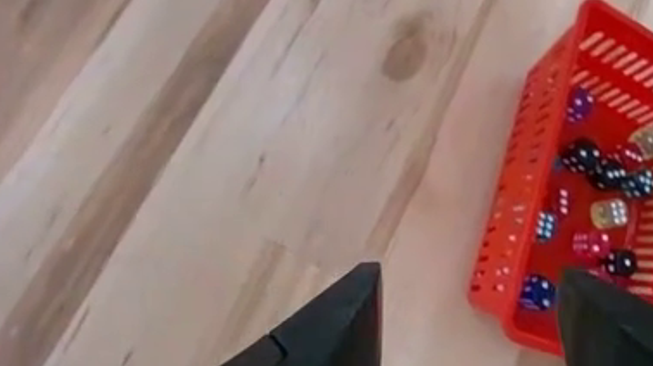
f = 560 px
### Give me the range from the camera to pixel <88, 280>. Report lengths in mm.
223 mm.

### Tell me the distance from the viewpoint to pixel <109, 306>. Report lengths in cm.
22.3 cm.

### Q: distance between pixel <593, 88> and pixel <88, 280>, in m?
0.250 m.

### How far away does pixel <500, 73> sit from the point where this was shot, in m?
0.282 m.

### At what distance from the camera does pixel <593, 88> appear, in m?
0.279 m.

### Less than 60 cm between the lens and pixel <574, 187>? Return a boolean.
True

